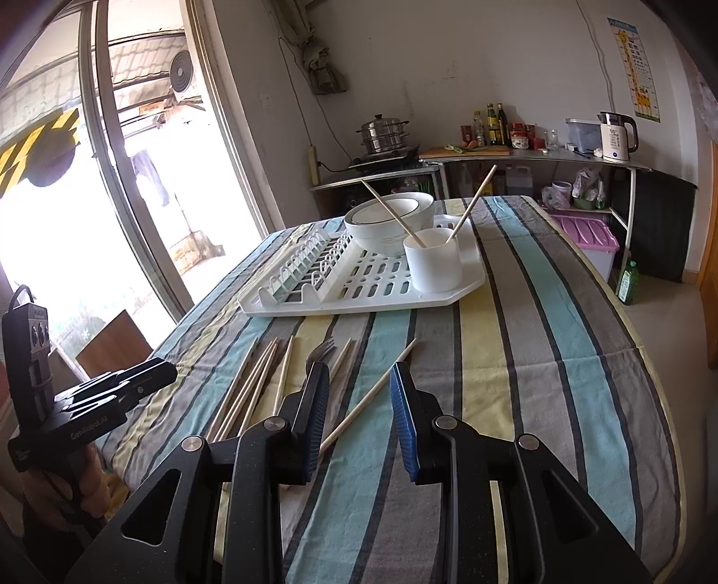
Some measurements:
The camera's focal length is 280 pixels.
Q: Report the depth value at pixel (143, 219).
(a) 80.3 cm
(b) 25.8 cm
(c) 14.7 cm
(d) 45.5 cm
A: a
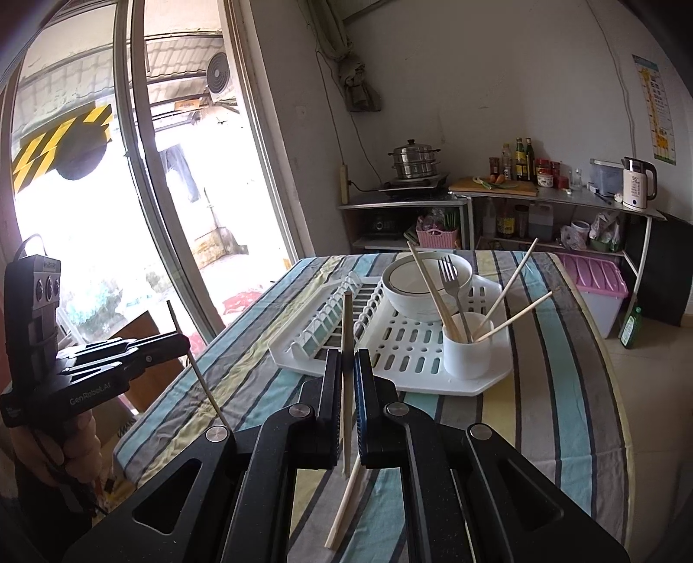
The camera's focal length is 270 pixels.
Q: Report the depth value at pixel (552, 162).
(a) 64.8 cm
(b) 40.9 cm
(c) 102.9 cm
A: c
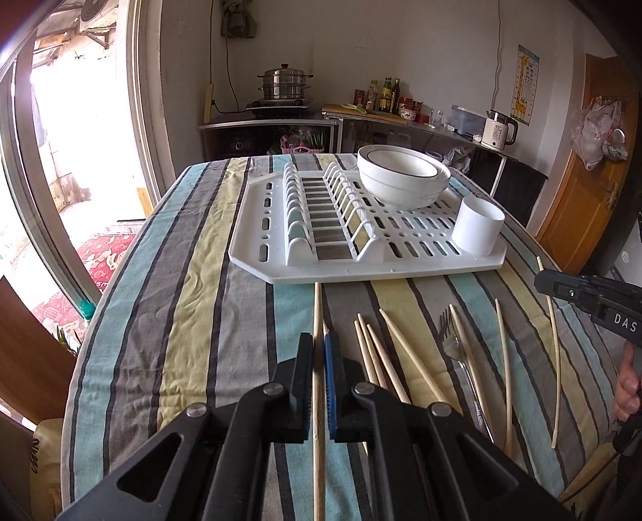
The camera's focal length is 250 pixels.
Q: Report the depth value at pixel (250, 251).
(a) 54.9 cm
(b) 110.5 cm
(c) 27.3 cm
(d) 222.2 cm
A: c
